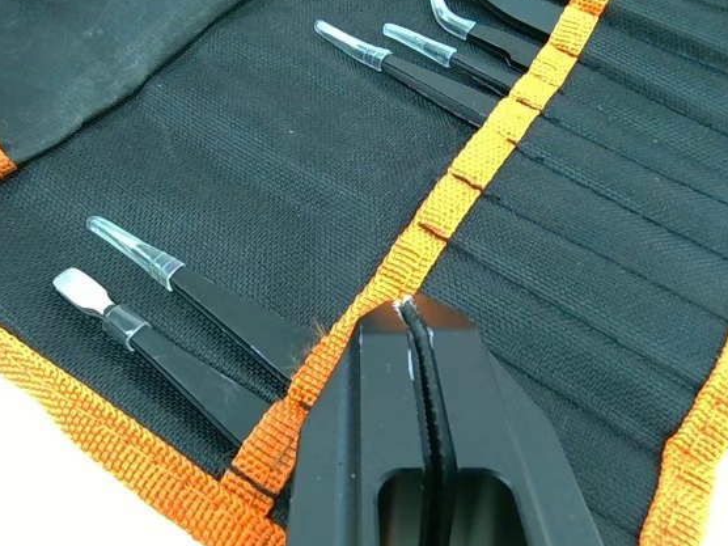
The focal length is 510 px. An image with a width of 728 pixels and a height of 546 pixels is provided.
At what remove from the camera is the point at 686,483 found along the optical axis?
99 millimetres

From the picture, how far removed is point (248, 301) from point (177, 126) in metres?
0.059

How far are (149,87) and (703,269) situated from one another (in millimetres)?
153

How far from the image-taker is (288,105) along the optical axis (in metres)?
0.146

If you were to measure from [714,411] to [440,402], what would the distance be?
0.075m

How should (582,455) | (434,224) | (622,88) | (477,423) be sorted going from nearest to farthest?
(477,423) → (582,455) → (434,224) → (622,88)

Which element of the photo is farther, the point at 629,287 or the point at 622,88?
the point at 622,88

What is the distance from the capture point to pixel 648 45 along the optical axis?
6.22 inches

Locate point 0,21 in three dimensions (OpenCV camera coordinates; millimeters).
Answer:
(-101, -70, 139)

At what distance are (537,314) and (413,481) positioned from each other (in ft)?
0.218

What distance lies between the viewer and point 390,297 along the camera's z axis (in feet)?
0.379

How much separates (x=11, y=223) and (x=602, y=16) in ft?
0.587

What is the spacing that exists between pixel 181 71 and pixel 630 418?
14.6cm

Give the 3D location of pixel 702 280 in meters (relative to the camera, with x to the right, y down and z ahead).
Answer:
(0.080, 0.002, 0.121)

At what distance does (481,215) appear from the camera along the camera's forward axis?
0.414ft

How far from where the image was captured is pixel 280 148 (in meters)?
0.136

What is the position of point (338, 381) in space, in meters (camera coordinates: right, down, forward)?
(-0.004, 0.015, 0.071)

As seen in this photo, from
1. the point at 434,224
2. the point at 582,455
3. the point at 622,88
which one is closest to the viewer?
the point at 582,455

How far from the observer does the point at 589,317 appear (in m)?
0.113

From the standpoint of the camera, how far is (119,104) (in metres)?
0.140

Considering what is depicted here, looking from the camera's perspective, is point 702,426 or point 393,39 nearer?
point 702,426

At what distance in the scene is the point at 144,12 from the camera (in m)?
0.149

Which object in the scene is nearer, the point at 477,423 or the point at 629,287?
the point at 477,423
